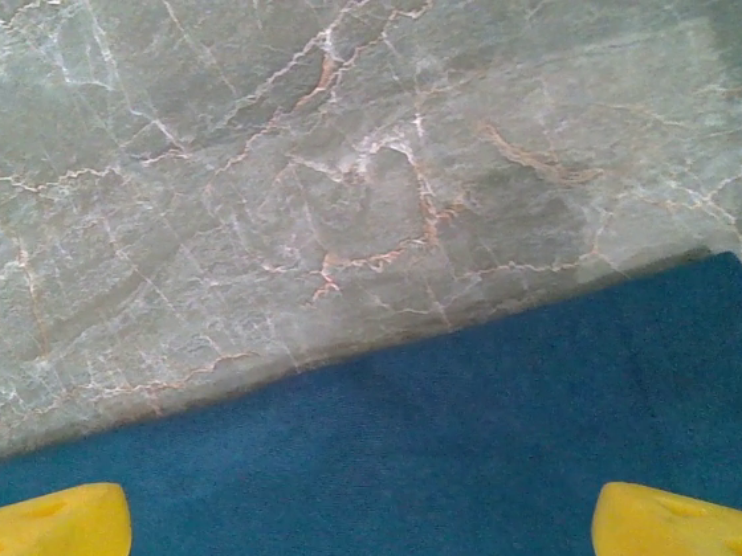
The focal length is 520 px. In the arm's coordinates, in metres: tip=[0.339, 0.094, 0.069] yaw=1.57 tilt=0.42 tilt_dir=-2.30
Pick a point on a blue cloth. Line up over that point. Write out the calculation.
Blue cloth: at (408, 489)
Spot straight below the gripper: (420, 410)
Error right in the image: about -0.003 m
Error up in the image: about -0.024 m
Image right, in the arm's axes = (cos(yaw), sin(yaw)) = (cos(1.57), sin(1.57)) = (0.001, 1.000)
Image up, in the arm's axes = (-sin(yaw), cos(yaw)) = (-1.000, 0.001)
Move = error right * image right + error up * image up = -0.003 * (0.001, 1.000) + (-0.024) * (-1.000, 0.001) = (0.024, -0.003) m
New position = tip + move = (0.339, 0.094) + (0.024, -0.003) = (0.363, 0.091) m
Distance to move = sqrt(0.024^2 + (-0.003)^2) = 0.024 m
Lined up before the move (within 0.02 m)? 0.024 >= 0.02, so no
